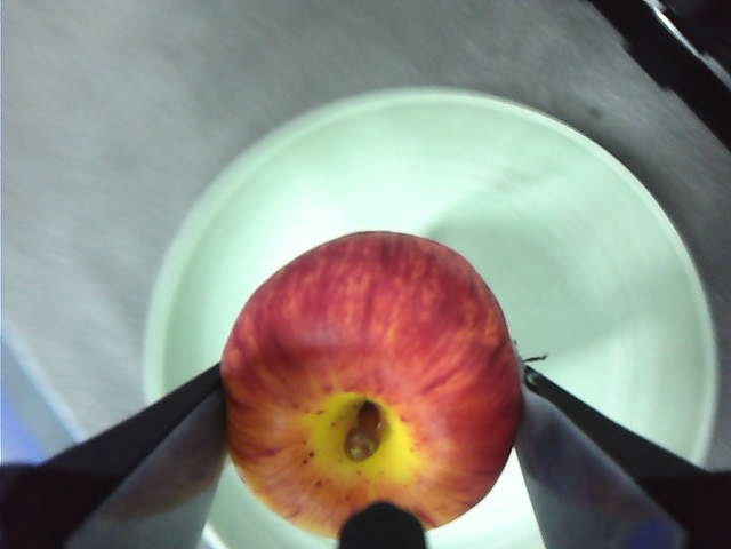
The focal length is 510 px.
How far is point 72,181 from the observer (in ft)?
0.761

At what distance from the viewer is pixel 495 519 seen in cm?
19.9

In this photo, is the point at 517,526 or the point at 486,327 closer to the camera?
the point at 486,327

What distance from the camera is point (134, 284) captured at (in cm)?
22.7

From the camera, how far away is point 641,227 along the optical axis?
178 mm

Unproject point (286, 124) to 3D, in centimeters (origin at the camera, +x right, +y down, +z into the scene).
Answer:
(-3.7, -6.2, 21.6)

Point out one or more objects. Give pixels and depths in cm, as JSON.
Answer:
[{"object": "apple", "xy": [372, 395], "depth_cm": 10.0}, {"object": "green plate", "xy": [593, 285], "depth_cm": 19.0}]

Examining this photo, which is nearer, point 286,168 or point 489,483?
point 489,483

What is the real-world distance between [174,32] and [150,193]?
7.1cm

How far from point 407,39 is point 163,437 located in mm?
179

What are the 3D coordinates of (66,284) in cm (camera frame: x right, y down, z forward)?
(-13.8, 0.5, 23.2)

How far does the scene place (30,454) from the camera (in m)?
0.241

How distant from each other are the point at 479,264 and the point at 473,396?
0.110 meters

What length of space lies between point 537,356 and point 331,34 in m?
0.154

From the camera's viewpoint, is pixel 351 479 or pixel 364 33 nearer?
pixel 351 479

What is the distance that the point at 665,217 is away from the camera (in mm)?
174

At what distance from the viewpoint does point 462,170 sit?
195 mm

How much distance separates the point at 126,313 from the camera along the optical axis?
0.228 metres
